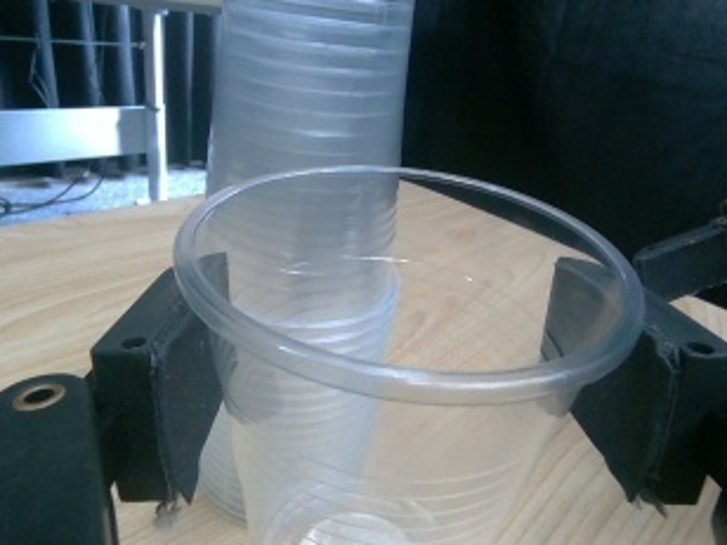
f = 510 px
camera distance: pixel (723, 435) less than pixel (317, 208)? Reply YES or NO. Answer: YES.
Distance from camera to pixel (430, 220): does it exceed 60 mm? Reply YES or NO. Answer: YES.
Need the closer of pixel (36, 17) and pixel (626, 322) to the camera. Tell me briefly. Answer: pixel (626, 322)
Depth to pixel (312, 41), please. Report lengths in millimetres. Tell me briefly. Answer: About 124 mm.
what is distance of pixel (605, 50) to the camera
Report lengths in millimetres. Tell me briefly. Answer: The camera is 1159 mm from pixel (605, 50).
Kindly provide the distance between pixel (317, 208) and pixel (312, 41). Report lengths in millimetres. Tell me briefly. Answer: It comes to 43 mm.
Tell me the distance between pixel (36, 17) and pixel (605, 50). Report lengths in millimetres. Tell me briefly. Answer: I'd say 1632 mm.
